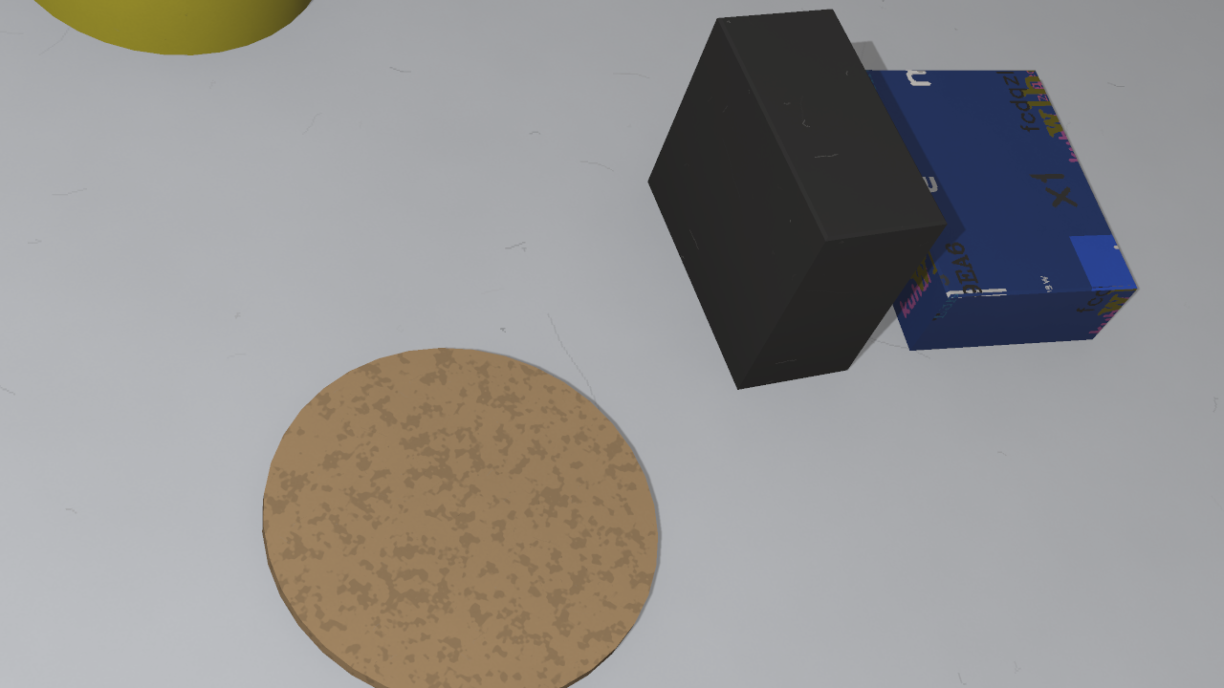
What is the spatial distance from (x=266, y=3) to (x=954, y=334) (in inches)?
9.16

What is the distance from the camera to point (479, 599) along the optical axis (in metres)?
0.41

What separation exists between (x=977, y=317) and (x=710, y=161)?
0.10 metres

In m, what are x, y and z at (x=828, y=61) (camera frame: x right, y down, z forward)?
(0.060, -0.079, 0.454)

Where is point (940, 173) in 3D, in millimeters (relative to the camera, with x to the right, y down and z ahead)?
(102, -53, 504)

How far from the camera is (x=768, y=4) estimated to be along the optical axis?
22.56 inches

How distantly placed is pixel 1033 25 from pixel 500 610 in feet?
1.06

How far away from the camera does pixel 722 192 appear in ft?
1.53

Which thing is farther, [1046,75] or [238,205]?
[1046,75]

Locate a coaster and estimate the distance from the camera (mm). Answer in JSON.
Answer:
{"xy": [459, 525], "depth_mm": 425}

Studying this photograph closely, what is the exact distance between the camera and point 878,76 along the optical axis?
1.711ft

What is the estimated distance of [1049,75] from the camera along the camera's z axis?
1.936ft

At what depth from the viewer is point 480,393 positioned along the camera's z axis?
449 millimetres

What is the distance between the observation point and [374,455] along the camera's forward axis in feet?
1.41

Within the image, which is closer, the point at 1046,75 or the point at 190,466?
the point at 190,466

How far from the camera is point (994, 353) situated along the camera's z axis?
51.0cm

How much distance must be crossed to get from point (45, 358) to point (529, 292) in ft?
0.45

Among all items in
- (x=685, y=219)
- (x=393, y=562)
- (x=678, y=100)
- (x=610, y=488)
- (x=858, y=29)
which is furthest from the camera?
(x=858, y=29)
